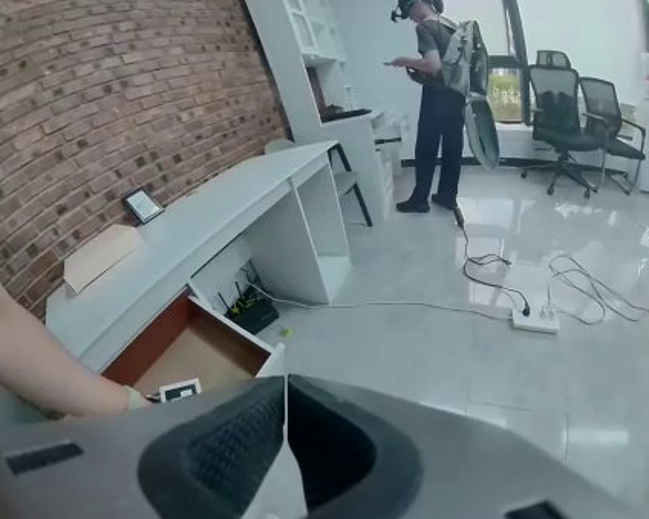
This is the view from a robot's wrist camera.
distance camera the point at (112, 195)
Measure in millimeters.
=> 681
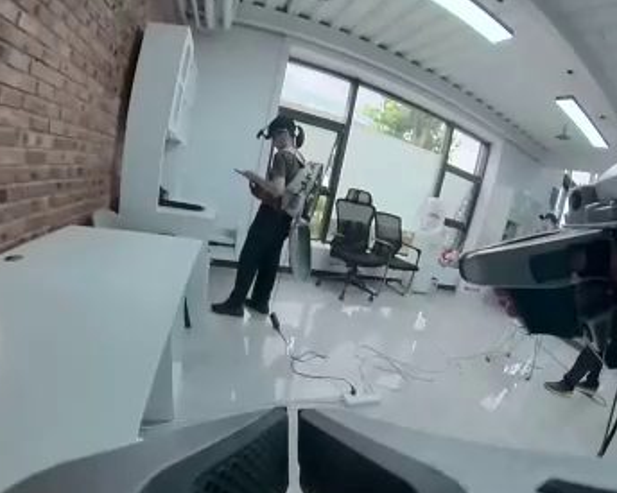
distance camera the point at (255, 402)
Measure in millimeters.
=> 1118
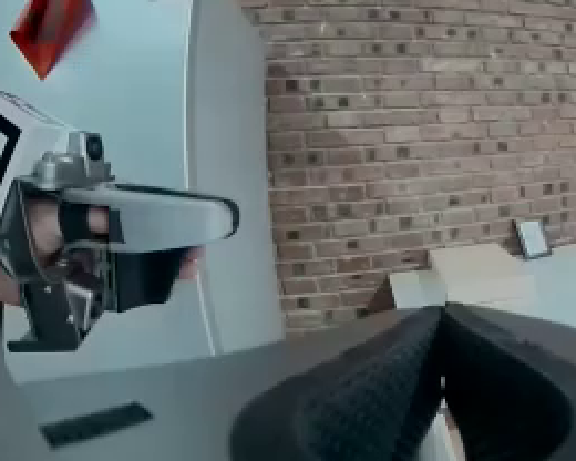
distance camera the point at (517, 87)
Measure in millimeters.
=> 898
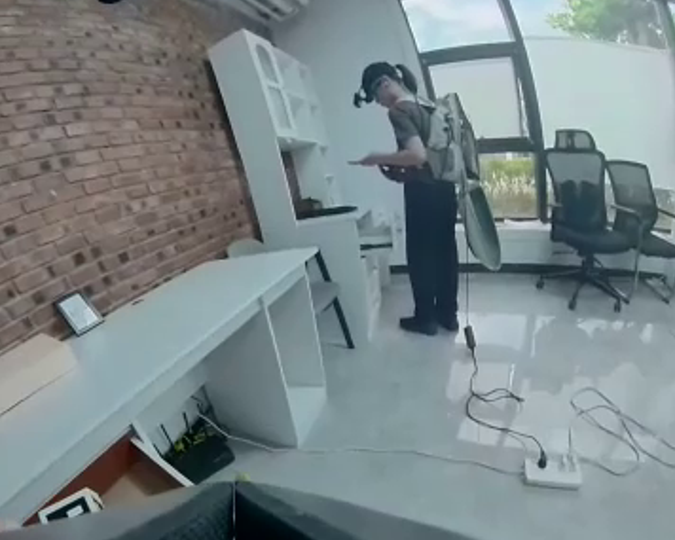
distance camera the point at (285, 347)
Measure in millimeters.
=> 1298
